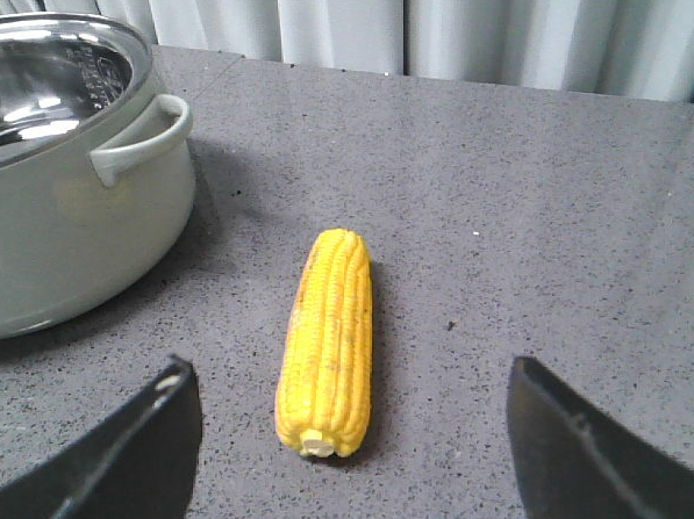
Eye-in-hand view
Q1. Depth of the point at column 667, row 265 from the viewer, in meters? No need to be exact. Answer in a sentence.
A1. From where the picture was taken, the point at column 667, row 265 is about 0.40 meters away.

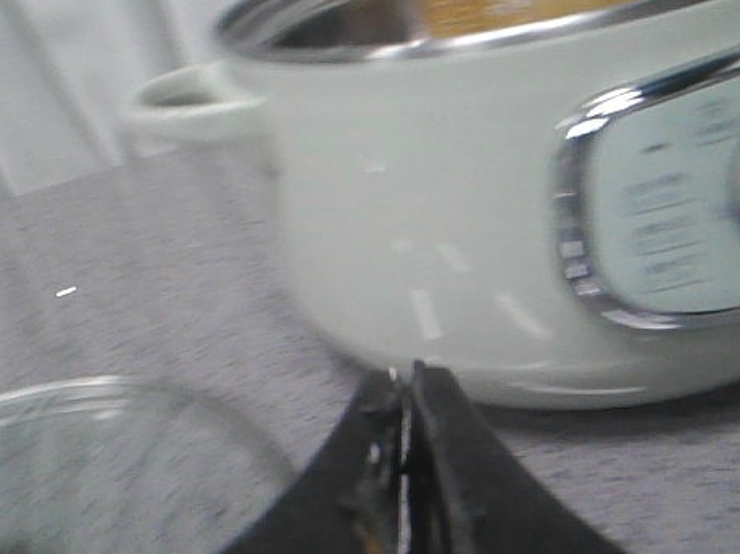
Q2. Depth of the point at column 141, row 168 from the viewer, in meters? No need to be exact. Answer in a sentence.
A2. From where the picture was taken, the point at column 141, row 168 is about 0.63 meters away.

